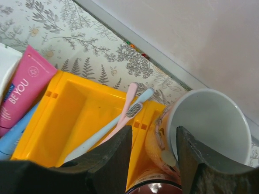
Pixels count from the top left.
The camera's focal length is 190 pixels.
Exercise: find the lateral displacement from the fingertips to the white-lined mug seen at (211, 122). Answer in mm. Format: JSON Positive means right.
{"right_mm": 58}

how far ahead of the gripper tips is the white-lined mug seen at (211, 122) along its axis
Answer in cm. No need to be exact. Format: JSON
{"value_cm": 3}

